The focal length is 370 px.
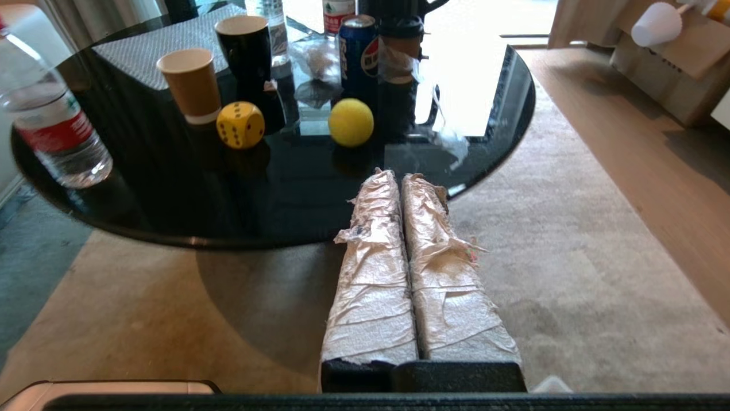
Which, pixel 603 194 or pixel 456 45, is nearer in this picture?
pixel 456 45

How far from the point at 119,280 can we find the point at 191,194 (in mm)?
610

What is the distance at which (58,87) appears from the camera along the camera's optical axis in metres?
0.430

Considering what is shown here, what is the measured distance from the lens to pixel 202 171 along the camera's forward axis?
518mm

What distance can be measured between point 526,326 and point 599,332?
0.157 m

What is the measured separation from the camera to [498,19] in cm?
219.0

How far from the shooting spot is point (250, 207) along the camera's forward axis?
1.539 feet

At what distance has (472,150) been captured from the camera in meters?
0.547

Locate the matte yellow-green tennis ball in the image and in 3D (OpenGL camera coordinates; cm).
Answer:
(350, 122), at (-2.1, 11.5, -51.5)

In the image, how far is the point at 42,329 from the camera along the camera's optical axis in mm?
830

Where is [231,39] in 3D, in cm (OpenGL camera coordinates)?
(-22.6, 28.0, -62.1)

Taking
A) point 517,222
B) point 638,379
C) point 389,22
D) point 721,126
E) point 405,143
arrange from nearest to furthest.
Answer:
point 405,143 < point 389,22 < point 638,379 < point 517,222 < point 721,126

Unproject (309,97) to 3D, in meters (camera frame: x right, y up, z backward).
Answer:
(-0.101, 0.193, -0.661)

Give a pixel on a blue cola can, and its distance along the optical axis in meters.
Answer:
(358,56), 0.611 meters

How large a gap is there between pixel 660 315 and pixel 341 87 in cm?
86.3

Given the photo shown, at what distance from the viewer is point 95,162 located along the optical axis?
49.1cm

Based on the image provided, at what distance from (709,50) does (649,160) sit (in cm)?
41.7

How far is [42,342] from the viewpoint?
80.8 centimetres

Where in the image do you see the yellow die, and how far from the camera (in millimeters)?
[240, 125], 523 millimeters

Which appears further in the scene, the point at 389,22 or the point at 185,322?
the point at 185,322

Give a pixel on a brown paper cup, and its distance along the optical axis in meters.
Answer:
(189, 85), 0.552 meters
